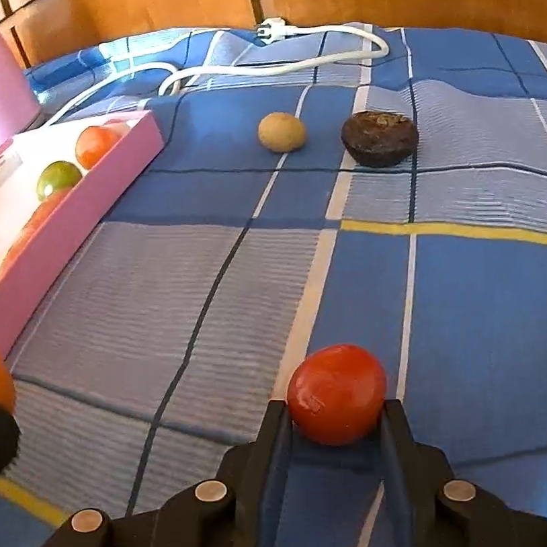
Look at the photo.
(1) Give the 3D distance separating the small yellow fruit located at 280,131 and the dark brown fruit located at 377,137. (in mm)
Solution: 59 millimeters
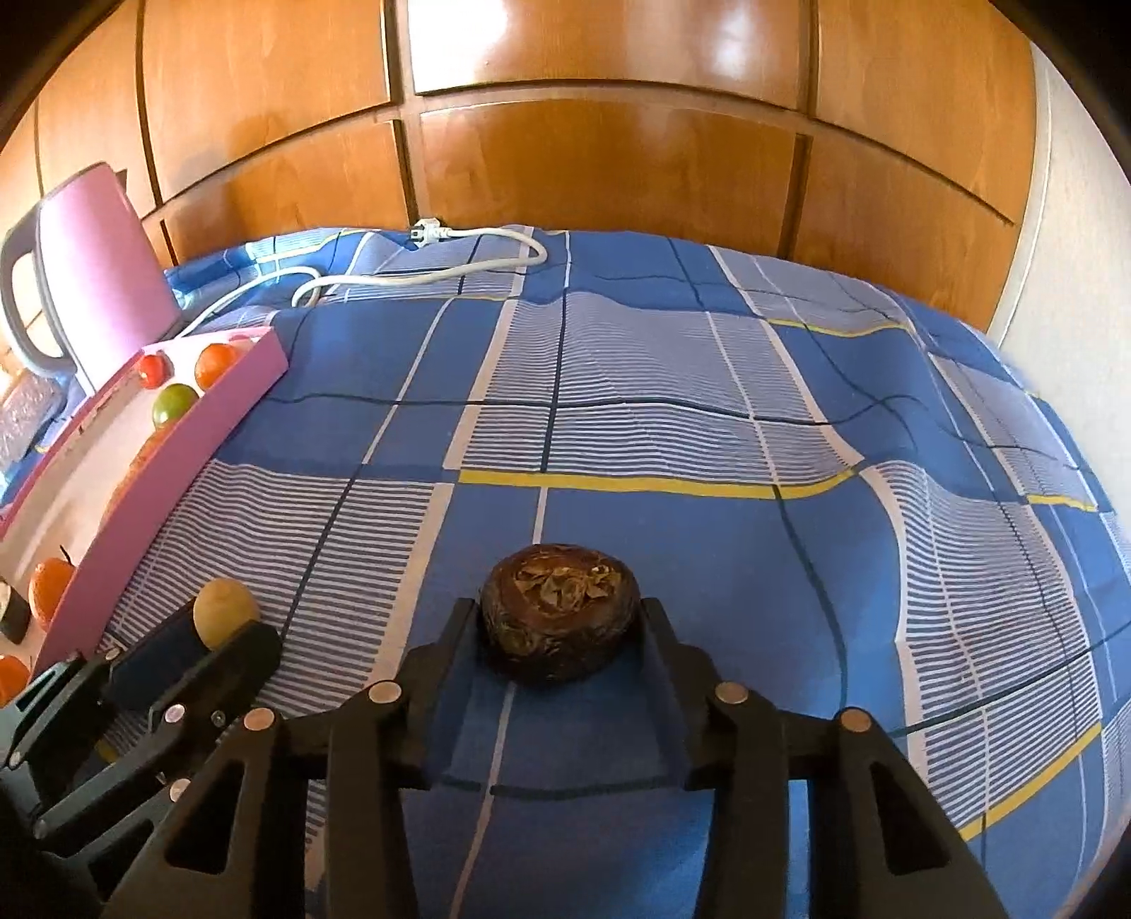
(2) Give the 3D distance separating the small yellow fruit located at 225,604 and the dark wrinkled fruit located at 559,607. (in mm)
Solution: 109 millimeters
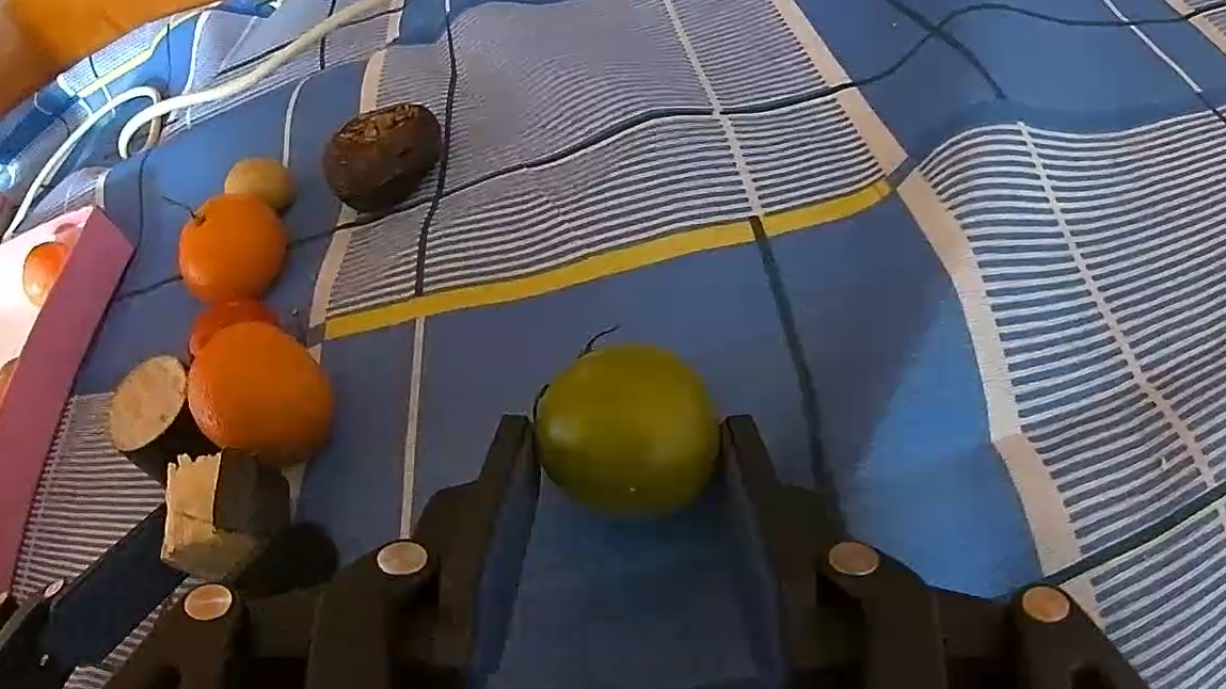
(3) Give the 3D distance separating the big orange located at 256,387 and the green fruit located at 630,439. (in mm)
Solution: 92 millimeters
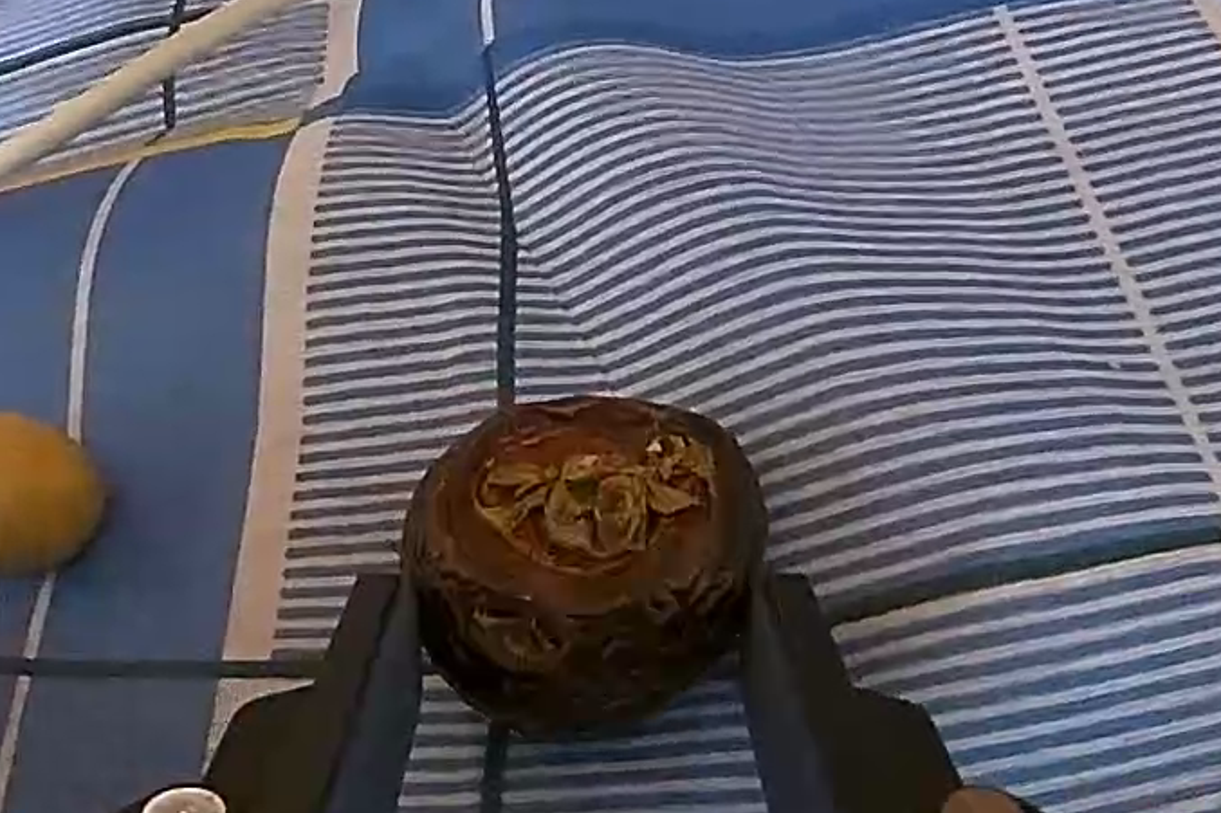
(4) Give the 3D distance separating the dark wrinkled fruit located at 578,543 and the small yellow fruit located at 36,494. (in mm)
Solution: 89 millimeters
